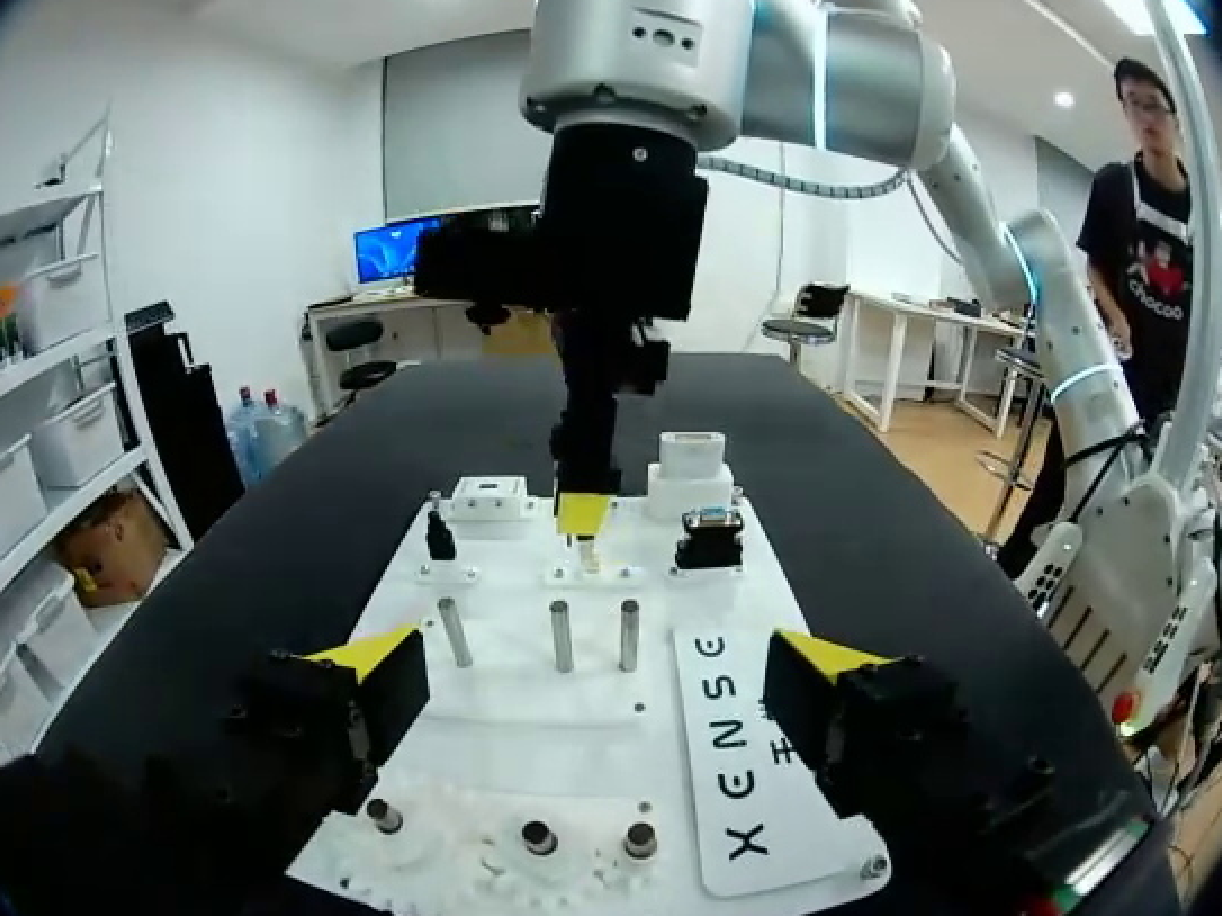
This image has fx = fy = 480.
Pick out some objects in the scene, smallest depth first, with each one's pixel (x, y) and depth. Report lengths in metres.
1. metal peg: [559, 611], 0.193 m
2. metal peg: [448, 613], 0.196 m
3. white plastic block: [669, 498], 0.330 m
4. black stool: [347, 336], 2.010 m
5. computer monitor: [385, 253], 2.575 m

